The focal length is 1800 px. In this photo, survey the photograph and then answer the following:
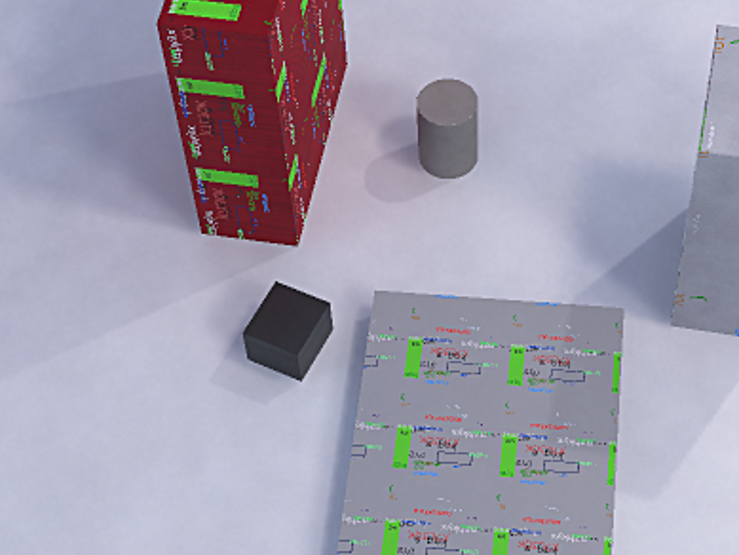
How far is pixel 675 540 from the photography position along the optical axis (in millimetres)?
1049

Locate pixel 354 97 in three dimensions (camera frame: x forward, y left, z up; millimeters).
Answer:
(1255, 11, 125)

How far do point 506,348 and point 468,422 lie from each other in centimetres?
5.8

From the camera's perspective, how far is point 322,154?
4.013 feet

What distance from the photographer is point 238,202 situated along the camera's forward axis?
1.155 meters

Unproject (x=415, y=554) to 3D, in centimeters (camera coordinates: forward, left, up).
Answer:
(103.0, -2.6, -15.8)

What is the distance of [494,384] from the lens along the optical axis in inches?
43.00

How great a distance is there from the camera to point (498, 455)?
41.90 inches

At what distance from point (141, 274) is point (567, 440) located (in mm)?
304

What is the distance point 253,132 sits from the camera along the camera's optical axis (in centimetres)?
109.2

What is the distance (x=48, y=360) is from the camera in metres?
1.143

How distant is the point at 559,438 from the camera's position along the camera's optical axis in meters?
1.069

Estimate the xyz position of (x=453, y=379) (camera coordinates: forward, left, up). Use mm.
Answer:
(1096, -51, -62)

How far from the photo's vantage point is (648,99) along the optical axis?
1.241 metres
